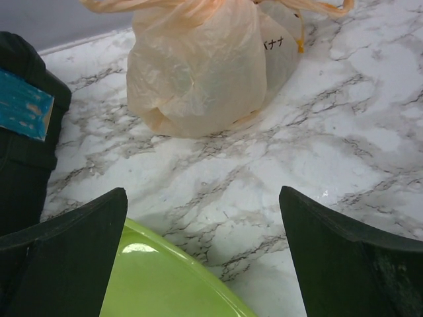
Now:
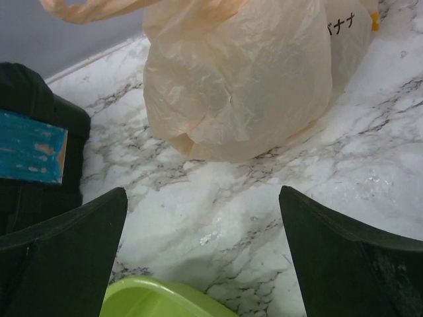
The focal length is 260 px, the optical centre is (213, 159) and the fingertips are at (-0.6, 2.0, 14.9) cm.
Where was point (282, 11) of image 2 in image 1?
[231, 27]
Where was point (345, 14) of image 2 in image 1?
[276, 37]
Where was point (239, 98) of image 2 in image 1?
[199, 83]
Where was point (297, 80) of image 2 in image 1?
[239, 75]
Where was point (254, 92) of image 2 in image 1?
[210, 80]
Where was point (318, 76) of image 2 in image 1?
[255, 75]
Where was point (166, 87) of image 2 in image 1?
[146, 69]
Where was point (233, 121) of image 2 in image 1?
[194, 100]
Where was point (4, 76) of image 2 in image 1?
[6, 42]
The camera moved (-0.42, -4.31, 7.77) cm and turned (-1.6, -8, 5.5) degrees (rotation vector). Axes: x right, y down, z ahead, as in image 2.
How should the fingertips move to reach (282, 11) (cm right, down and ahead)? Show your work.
Match in image 1: (231, 27)
Lens distortion: small
Without the rotation = (231, 27) rotated by (1.6, 8, -5.5) degrees = (255, 13)
Disparity in x = 255 − 282 = -27 px
Pixels from centre = 255 − 213 = 42 px
Depth = (focal length × move right − pixels from centre × move ahead) / disparity = (260 × (-0.42) − 42 × 7.77) / (-27) = (-109.2 − 326.34) / (-27) = -435.54 / (-27) = 16.1 cm
Right of the camera = (x − centre x) × depth / focal length = (282 − 213) × 16.1 / 260 = 4.3 cm
Down from the camera = (y − centre y) × depth / focal length = (11 − 159) × 16.1 / 260 = -9.2 cm
Offset = (right, down, depth) − fingertips = (4.3, -9.2, 16.1) − (-0.6, 2.0, 14.9) = (4.9, -11.2, 1.2) cm
Is that point where the fingertips would close? no
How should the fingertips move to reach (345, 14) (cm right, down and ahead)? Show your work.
Match in image 1: (276, 37)
Lens distortion: small
Without the rotation = (276, 37) rotated by (1.6, 8, -5.5) degrees = (304, 15)
Disparity in x = 304 − 345 = -41 px
Pixels from centre = 304 − 213 = 91 px
Depth = (focal length × move right − pixels from centre × move ahead) / disparity = (260 × (-0.42) − 91 × 7.77) / (-41) = (-109.2 − 707.07) / (-41) = -816.27 / (-41) = 19.9 cm
Right of the camera ≈ 10.3 cm
Down from the camera ≈ -11.3 cm
Offset = (right, down, depth) − fingertips = (10.3, -11.3, 19.9) − (-0.6, 2.0, 14.9) = (10.9, -13.3, 5.0) cm
Is that point where the fingertips would close? no
